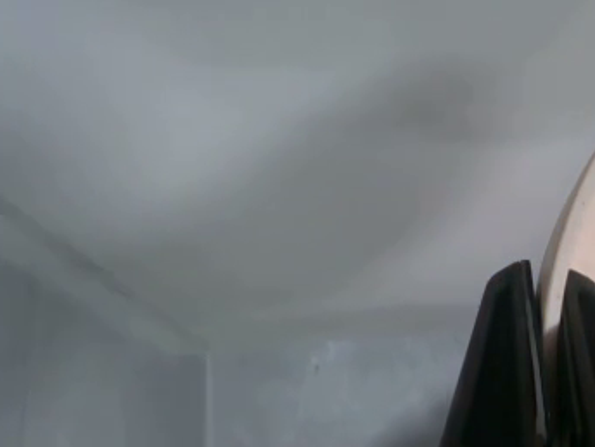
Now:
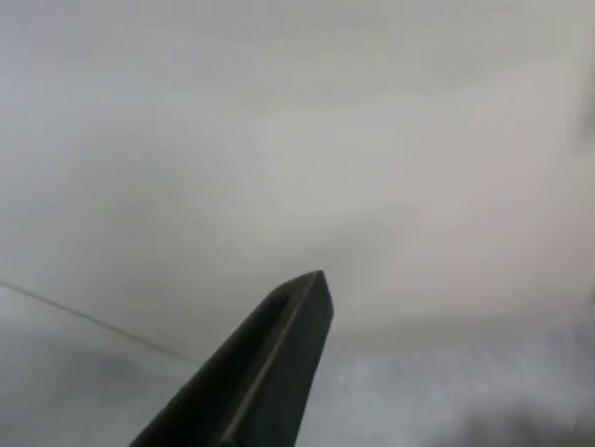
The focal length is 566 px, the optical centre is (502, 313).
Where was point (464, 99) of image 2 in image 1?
[520, 121]
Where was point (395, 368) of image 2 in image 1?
[366, 352]
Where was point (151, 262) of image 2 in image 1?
[191, 235]
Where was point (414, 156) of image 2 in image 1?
[462, 162]
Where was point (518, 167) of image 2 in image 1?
[542, 178]
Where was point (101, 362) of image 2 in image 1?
[100, 329]
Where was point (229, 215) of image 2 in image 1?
[283, 199]
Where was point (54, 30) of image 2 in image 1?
[218, 37]
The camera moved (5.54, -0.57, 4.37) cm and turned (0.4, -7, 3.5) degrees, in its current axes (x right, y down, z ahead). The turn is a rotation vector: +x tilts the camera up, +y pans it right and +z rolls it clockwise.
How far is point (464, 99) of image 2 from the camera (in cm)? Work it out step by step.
In image 1: (520, 121)
Lens distortion: small
Corrected for the turn = (520, 121) rotated by (-0.4, 7, -3.5) degrees = (578, 121)
Shift in x = 578 - 464 = 114 px
Pixels from centre = 578 - 502 = 76 px
Depth = (focal length · move right - pixels from centre · move ahead) / shift = (566 · 5.54 - 76 · 4.37) / 114 = (3135.64 - 332.12) / 114 = 2803.52 / 114 = 24.6 cm
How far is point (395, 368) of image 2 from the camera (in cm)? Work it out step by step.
In image 1: (366, 352)
Lens distortion: small
Corrected for the turn = (366, 352) rotated by (-0.4, 7, -3.5) degrees = (440, 361)
Shift in x = 440 - 395 = 45 px
Pixels from centre = 440 - 502 = -62 px
Depth = (focal length · move right - pixels from centre · move ahead) / shift = (566 · 5.54 - (-62) · 4.37) / 45 = (3135.64 - (-270.94)) / 45 = 3406.58 / 45 = 75.7 cm
